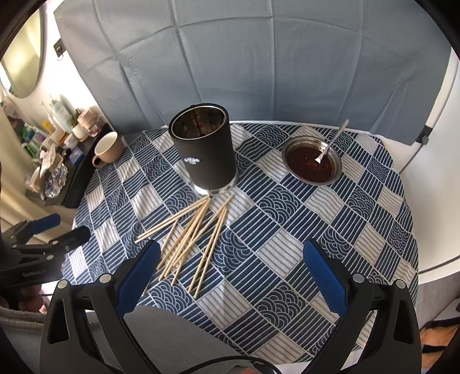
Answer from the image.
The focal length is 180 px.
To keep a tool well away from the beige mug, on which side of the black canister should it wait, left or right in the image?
right
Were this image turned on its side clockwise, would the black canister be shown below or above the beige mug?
below
